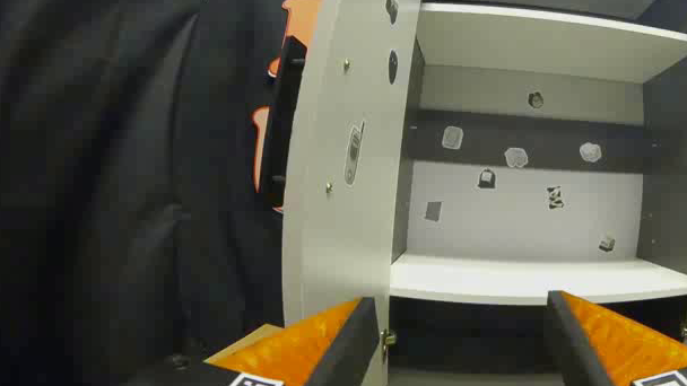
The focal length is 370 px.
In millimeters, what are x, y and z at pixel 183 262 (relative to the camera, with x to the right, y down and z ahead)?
(-479, 238, 972)

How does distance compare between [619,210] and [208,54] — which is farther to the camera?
[208,54]

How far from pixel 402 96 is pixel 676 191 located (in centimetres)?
51.8

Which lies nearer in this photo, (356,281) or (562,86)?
(356,281)

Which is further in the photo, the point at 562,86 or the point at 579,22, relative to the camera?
the point at 562,86

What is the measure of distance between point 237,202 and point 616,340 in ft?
3.33

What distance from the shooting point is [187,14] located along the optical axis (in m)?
0.92

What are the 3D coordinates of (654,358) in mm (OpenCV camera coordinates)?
(79, 60, 64)

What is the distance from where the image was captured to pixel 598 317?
0.10m

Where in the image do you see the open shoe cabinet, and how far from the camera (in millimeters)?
(530, 174), 675 millimeters

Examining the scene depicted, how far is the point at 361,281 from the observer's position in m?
0.35

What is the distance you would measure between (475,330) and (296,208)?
0.62m

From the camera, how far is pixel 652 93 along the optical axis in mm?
516

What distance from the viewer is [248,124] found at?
99.5cm

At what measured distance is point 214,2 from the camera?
0.96 metres

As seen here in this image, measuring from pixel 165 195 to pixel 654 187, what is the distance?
118.3 cm

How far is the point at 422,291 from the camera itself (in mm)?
466

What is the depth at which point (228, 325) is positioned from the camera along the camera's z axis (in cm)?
103.4
